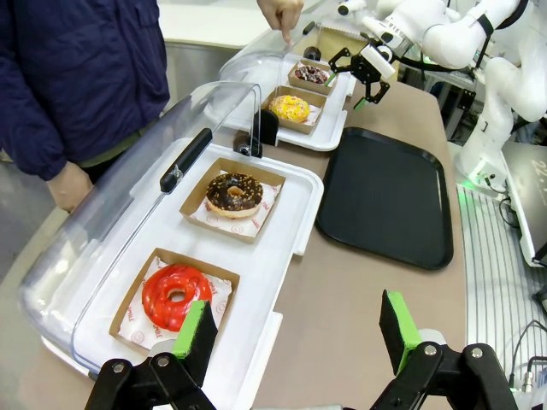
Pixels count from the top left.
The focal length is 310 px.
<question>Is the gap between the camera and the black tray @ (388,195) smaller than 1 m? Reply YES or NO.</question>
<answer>YES.</answer>
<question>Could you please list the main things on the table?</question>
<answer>Donuts in cardboard boxes, white trays with clear covers, and a black tray.</answer>
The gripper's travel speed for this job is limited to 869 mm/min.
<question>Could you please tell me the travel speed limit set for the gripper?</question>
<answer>The gripper's travel speed limit is 869 mm/min.</answer>
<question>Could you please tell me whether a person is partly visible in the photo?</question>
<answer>Yes, part of a person in dark blue clothing is visible at the upper left.</answer>
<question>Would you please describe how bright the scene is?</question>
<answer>The scene is brightly lit, with some very bright, washed-out areas toward the upper right.</answer>
